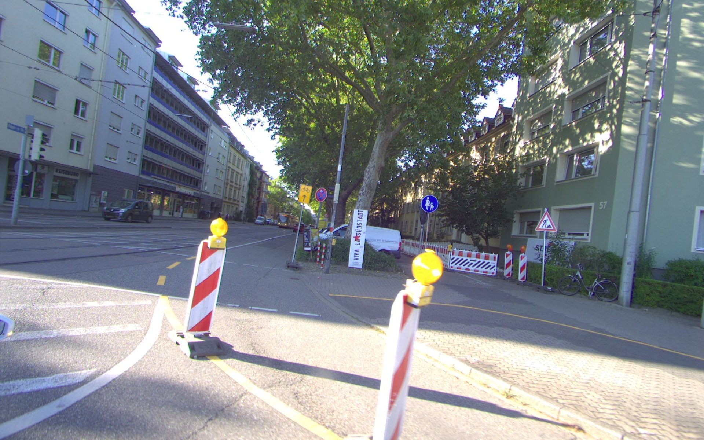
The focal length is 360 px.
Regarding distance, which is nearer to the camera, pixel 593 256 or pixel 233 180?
pixel 593 256

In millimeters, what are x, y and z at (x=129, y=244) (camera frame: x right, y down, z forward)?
(-8169, 521, 13174)

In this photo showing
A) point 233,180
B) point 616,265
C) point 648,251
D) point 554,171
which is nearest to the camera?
point 616,265

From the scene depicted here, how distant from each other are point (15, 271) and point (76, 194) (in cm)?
2852

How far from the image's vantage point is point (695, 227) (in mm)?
13901

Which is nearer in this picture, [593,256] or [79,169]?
[593,256]

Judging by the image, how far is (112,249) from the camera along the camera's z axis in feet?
37.4

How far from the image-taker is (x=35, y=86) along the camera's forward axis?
25.1 metres

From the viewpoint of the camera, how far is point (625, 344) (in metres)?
6.78

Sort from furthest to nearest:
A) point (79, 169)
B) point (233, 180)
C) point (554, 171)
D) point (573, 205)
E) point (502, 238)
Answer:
point (233, 180)
point (79, 169)
point (502, 238)
point (554, 171)
point (573, 205)

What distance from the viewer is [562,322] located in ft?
27.4

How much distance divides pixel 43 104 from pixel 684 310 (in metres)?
37.7

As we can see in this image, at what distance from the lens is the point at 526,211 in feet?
72.1

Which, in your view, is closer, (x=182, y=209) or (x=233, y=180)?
(x=182, y=209)

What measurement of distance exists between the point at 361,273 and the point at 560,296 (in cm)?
707

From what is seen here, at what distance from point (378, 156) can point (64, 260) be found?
40.1ft

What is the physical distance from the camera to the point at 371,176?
55.5 ft

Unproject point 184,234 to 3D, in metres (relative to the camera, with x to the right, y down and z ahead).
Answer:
(-10.11, 0.28, 21.64)

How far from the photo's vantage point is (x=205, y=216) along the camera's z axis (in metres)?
57.9

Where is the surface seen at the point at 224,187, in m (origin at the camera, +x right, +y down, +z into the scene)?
(-24.85, -7.79, 69.66)

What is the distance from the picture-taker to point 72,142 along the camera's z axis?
30.4 metres

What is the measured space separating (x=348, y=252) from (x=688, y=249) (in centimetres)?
1323

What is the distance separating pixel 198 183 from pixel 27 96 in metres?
32.5
